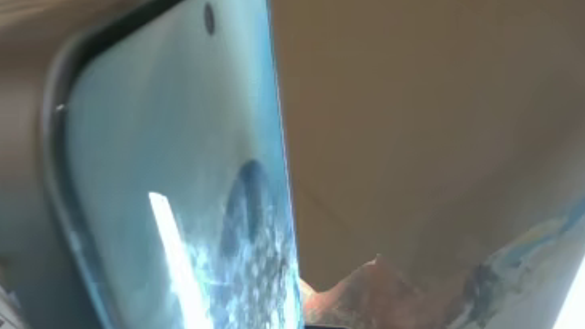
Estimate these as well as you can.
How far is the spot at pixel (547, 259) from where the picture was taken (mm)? 3397 mm
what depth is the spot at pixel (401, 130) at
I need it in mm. 916 mm
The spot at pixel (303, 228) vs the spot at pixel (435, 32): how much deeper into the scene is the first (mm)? 154 mm
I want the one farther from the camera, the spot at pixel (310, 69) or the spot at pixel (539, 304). the spot at pixel (539, 304)
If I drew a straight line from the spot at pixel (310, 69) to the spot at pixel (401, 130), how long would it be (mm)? 191 mm
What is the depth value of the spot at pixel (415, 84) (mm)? 884 mm
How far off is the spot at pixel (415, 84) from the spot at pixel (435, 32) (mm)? 86 mm
